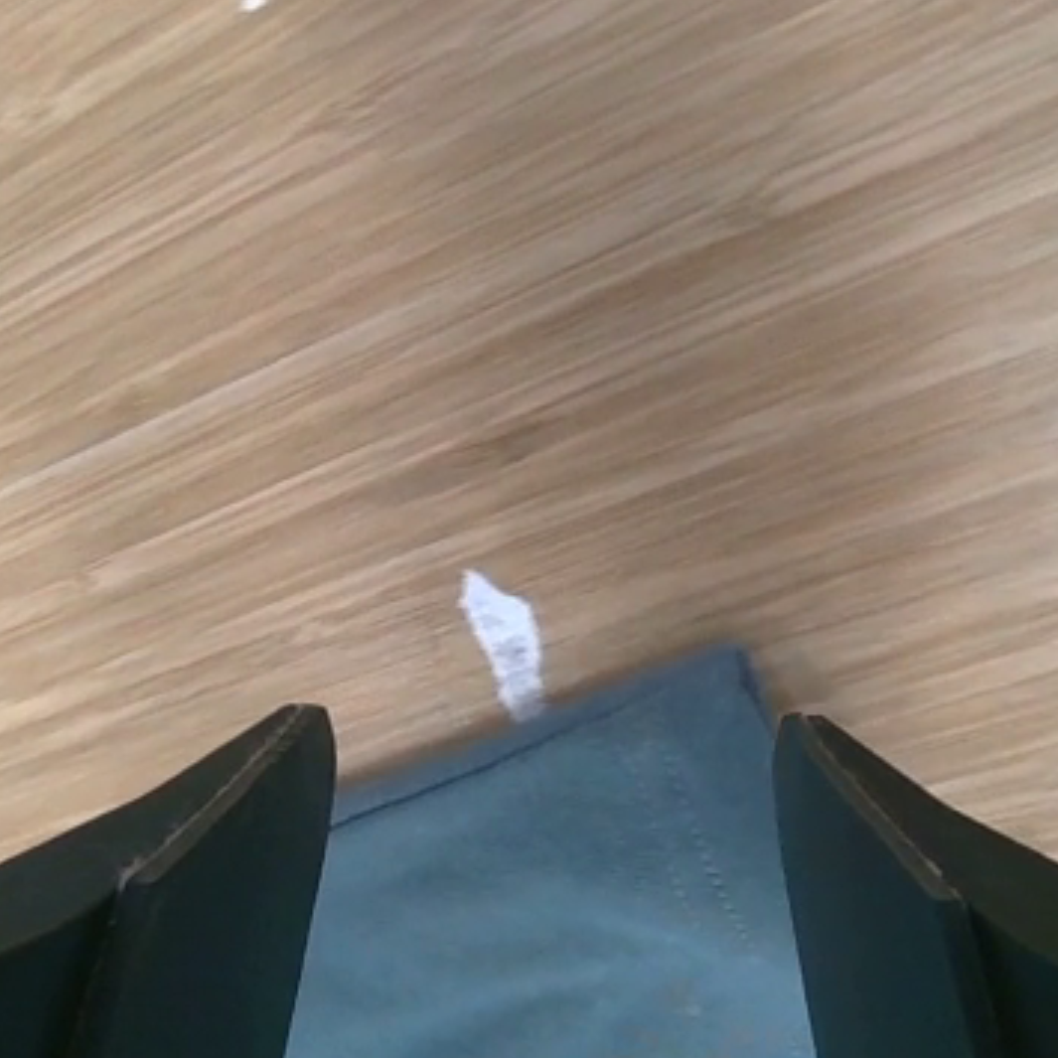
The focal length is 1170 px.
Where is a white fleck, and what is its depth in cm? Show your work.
Position in the image: (499, 636)
Edge pixels: (483, 574), (538, 709)
Size in the image = √((538 - 483)² + (709 - 574)²) = 146 px
Actual size ≈ 2.3 cm
Depth = focal length × actual size / size in the image = 1170 × 2.3 / 146 = 18.4 cm
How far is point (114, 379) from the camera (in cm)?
18.7
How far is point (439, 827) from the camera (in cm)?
19.7
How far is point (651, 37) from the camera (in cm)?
15.2
